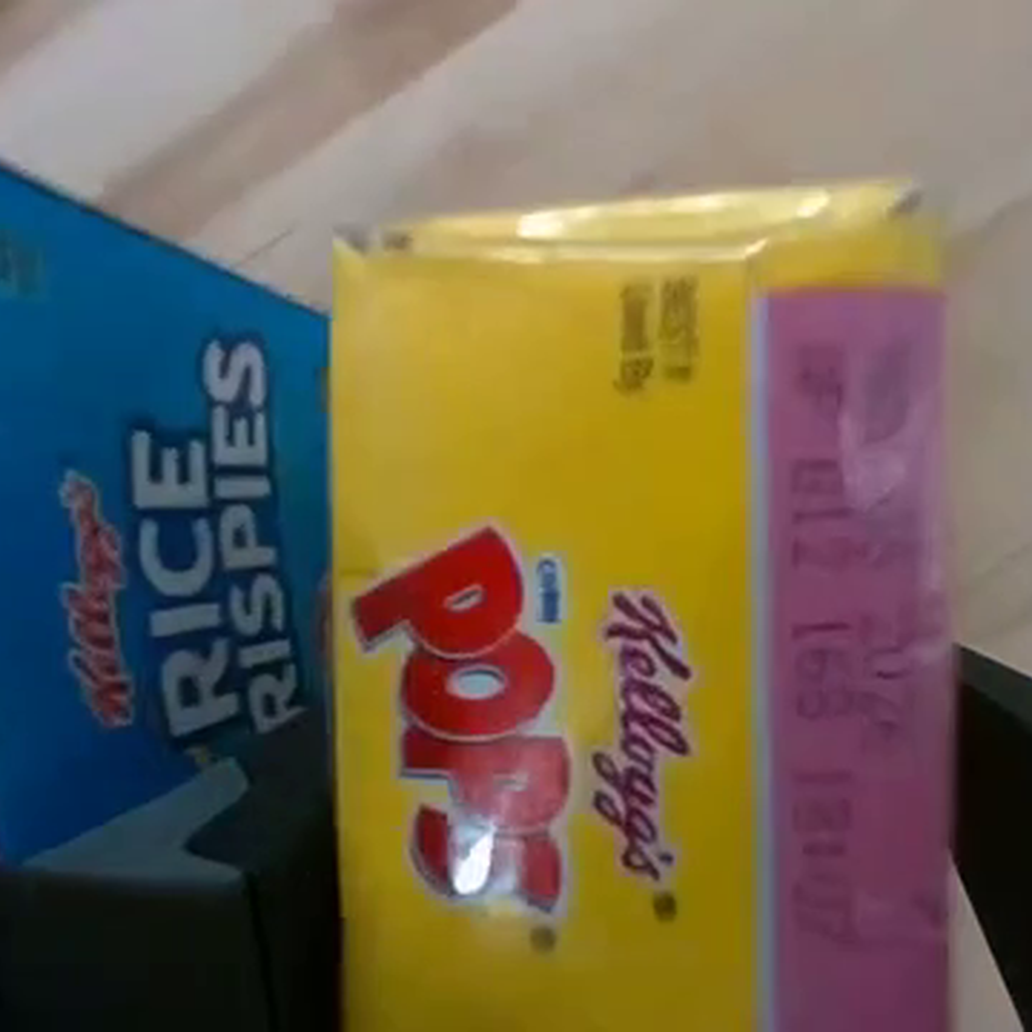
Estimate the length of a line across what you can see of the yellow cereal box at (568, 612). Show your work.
Actual span ≈ 4.3 cm
Edge pixels: (337, 617), (944, 606)
Span in the image = √((944 − 337)² + (617 − 606)²) = 607 px
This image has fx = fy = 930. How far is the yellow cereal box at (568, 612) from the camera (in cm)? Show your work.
Depth = focal length × actual span / span in the image = 930 × 4.3 / 607 = 6.6 cm
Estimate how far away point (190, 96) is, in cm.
20.2
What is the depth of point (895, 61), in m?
0.18
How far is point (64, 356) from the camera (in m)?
0.08
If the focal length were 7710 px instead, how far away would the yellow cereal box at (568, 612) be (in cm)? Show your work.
Depth = focal length × actual span / span in the image = 7710 × 4.3 / 607 = 54.6 cm
